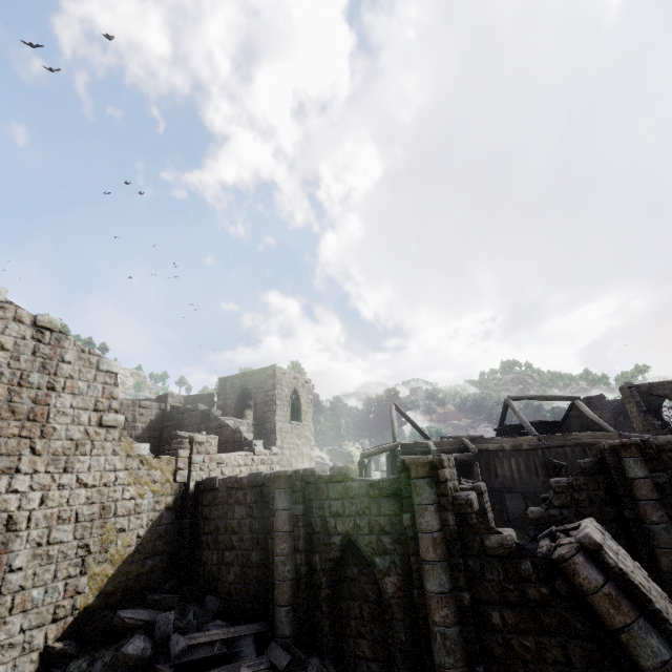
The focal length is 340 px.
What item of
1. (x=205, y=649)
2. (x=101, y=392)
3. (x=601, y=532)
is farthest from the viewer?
(x=101, y=392)

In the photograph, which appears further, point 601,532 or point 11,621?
point 11,621

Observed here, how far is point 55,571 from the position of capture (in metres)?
9.41

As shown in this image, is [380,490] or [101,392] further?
[101,392]

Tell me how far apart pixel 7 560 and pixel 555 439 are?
25971 mm

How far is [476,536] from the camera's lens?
27.2ft

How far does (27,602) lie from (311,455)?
71.0ft

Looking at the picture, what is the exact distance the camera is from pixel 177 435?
14.4 m

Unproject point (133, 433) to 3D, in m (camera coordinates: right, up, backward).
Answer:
(-12.84, -6.17, -21.34)

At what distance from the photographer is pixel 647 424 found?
2730cm

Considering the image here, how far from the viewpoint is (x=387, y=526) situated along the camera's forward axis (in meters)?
9.35

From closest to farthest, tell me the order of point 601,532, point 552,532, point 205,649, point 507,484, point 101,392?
point 601,532 → point 552,532 → point 205,649 → point 101,392 → point 507,484

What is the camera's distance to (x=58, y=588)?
9383mm

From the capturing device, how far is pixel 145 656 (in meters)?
8.50

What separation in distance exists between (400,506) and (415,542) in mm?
920

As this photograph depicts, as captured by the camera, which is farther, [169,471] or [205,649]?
[169,471]

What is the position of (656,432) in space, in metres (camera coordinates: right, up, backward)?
(25.02, -7.49, -26.20)

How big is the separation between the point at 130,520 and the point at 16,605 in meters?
3.13

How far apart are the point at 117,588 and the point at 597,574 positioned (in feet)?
43.0

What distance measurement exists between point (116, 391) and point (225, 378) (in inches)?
685

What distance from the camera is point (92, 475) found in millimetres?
10805

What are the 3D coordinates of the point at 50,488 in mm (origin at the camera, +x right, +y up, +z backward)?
(-8319, -4458, -9805)

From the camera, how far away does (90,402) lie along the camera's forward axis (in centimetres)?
1129
